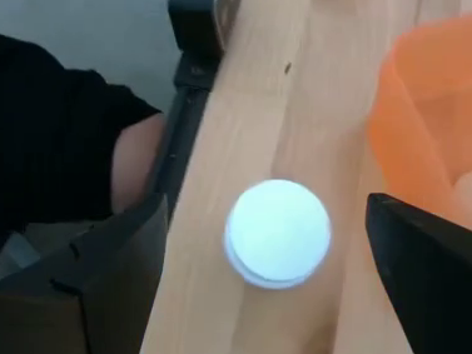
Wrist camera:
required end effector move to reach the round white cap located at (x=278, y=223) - 0.007 m to the right, then 0.020 m down, then 0.024 m forward
